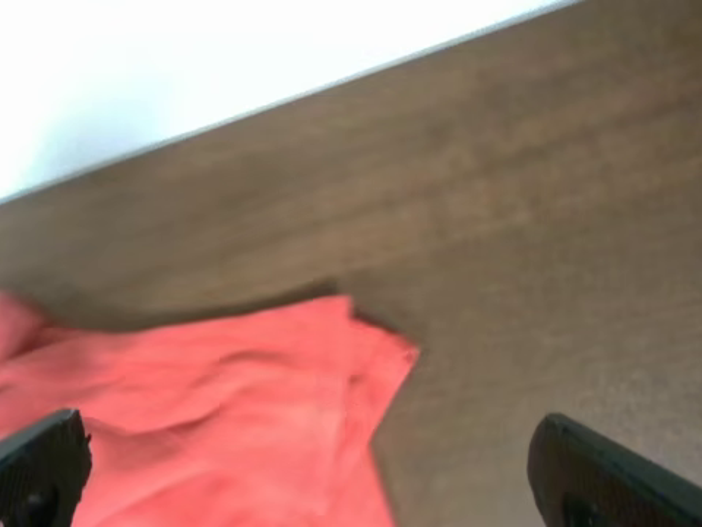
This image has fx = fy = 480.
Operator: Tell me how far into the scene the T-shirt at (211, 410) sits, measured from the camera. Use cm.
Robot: The depth is 31.2 cm.
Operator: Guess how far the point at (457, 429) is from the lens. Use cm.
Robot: Close to 28.5 cm.
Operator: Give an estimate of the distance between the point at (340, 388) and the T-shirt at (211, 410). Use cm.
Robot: About 8.9 cm apart.
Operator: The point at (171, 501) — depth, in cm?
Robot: It's 29.7 cm away.
